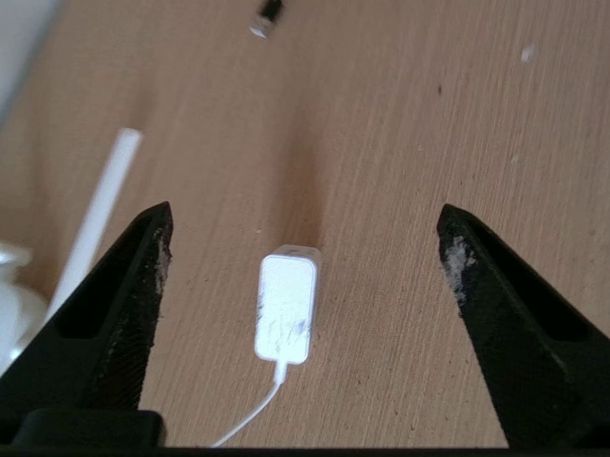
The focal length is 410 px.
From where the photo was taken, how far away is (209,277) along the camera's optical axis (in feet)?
0.888

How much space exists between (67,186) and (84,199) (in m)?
0.019

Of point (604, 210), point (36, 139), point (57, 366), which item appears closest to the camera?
point (57, 366)

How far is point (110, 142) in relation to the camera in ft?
0.986

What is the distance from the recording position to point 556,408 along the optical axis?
0.077 meters

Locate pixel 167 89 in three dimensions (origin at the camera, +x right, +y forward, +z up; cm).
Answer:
(-10.6, 30.8, 10.7)

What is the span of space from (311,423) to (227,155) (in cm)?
18.4

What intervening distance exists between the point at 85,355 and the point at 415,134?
25.6 cm

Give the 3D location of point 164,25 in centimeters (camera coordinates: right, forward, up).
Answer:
(-11.4, 32.4, 16.3)

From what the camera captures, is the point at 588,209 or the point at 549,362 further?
the point at 588,209

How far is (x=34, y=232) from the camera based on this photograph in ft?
0.943

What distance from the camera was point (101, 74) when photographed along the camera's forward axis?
0.318 meters

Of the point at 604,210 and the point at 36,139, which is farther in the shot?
the point at 36,139

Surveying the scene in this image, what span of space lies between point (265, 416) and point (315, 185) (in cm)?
15.0

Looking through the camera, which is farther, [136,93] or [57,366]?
[136,93]

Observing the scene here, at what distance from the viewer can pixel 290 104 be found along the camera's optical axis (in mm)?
296

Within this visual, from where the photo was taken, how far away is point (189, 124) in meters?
0.299

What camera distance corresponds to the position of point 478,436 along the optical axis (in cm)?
23.8

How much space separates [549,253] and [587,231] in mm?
26

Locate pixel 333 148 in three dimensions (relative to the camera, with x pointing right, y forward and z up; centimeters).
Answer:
(1.8, 28.5, 5.5)

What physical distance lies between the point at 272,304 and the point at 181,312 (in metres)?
0.083

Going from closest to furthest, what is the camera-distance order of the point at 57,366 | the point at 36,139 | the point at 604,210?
the point at 57,366 → the point at 604,210 → the point at 36,139

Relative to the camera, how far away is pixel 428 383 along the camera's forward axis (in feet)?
0.808
